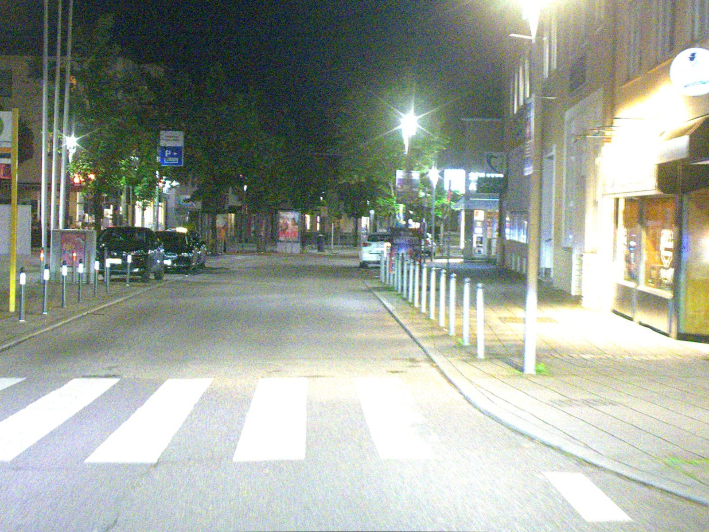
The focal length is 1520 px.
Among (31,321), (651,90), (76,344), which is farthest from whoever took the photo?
(651,90)

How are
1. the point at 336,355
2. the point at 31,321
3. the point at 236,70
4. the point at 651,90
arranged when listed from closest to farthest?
the point at 336,355 < the point at 31,321 < the point at 651,90 < the point at 236,70

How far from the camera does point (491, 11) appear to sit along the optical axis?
75.4m

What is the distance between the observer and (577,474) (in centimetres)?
990

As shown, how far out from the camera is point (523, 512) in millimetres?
8530

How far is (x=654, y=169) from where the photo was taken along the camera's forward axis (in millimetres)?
23689

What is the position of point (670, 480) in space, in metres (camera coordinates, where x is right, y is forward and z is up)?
(1.96, 9.41, -1.32)

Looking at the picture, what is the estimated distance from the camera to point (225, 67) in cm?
7924

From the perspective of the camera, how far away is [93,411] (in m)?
13.5

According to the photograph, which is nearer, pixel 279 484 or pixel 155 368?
pixel 279 484

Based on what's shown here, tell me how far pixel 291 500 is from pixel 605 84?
24711 mm

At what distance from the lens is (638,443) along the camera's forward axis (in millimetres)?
10887

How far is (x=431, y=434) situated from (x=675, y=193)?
1118 centimetres

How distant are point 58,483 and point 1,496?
23.7 inches

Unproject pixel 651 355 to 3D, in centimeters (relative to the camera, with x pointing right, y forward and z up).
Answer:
(386, 1977, -115)

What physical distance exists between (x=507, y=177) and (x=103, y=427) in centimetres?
5003

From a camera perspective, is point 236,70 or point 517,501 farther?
point 236,70

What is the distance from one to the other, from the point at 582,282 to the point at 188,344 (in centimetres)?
1726

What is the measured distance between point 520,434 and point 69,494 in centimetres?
410

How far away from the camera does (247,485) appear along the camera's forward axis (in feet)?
31.3

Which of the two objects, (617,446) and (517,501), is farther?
(617,446)

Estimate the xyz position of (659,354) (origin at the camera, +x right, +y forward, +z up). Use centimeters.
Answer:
(398, 1981, -114)

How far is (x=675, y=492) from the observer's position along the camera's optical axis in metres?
9.00
